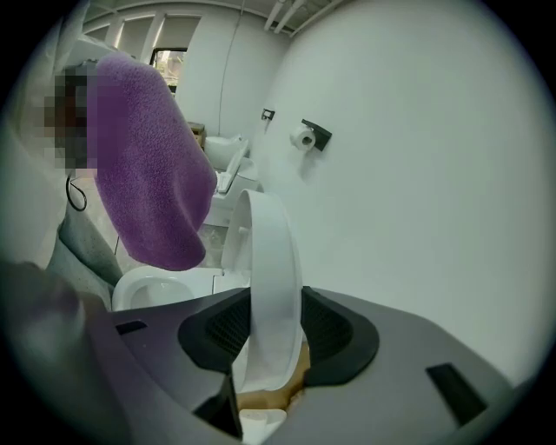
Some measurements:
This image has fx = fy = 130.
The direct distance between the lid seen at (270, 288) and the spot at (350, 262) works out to 39.7 cm.
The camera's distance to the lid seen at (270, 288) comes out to 9.2 cm.
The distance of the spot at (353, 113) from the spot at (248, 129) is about 229.1 cm.
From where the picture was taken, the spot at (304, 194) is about 66.1 cm away.
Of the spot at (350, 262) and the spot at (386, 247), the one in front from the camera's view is the spot at (386, 247).
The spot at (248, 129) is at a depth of 208.0 cm.
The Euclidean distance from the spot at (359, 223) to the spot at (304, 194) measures 34.1 cm.
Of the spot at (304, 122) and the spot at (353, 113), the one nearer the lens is the spot at (353, 113).
